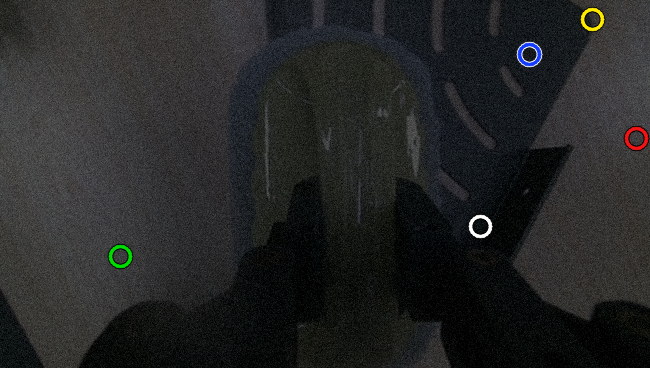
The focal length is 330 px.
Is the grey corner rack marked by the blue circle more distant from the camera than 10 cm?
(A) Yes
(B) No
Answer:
A
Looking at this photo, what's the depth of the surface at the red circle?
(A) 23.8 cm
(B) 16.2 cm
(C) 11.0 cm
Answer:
A
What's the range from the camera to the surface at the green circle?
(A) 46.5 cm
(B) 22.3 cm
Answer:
B
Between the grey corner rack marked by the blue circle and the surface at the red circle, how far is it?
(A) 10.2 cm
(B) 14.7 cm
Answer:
A
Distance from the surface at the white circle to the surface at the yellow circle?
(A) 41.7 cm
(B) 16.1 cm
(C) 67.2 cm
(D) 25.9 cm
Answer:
B
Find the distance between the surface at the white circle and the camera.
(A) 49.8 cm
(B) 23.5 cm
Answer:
B
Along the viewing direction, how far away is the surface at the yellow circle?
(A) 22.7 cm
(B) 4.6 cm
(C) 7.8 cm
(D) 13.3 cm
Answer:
A
